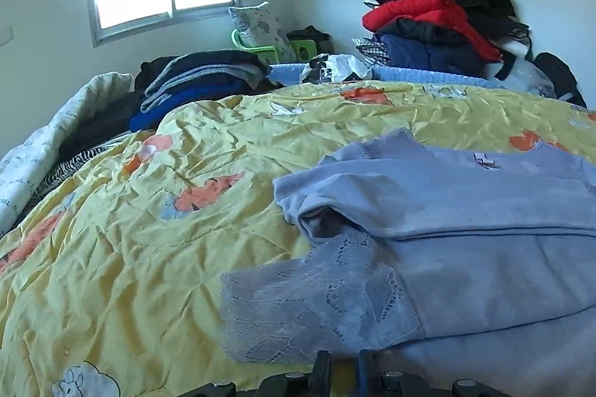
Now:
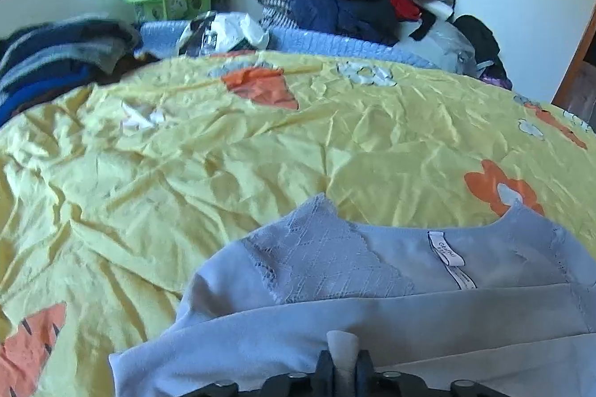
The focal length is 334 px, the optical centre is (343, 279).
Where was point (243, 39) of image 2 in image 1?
[352, 73]
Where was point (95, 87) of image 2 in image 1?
[244, 96]
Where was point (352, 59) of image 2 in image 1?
[435, 84]
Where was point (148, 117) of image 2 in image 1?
[291, 110]
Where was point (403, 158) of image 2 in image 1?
[464, 126]
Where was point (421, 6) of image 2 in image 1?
[500, 47]
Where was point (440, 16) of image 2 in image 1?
[519, 55]
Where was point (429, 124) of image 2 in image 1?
[489, 117]
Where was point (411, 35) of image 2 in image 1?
[496, 76]
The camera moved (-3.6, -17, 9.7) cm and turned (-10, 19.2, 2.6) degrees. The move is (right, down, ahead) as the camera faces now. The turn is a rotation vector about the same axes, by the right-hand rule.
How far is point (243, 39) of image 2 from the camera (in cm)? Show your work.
In image 1: (352, 73)
Lens distortion: too large to triangulate
Estimated depth ≈ 48.0 cm
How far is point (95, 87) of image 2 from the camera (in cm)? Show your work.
In image 1: (244, 96)
Lens distortion: too large to triangulate
Estimated depth ≈ 30.1 cm
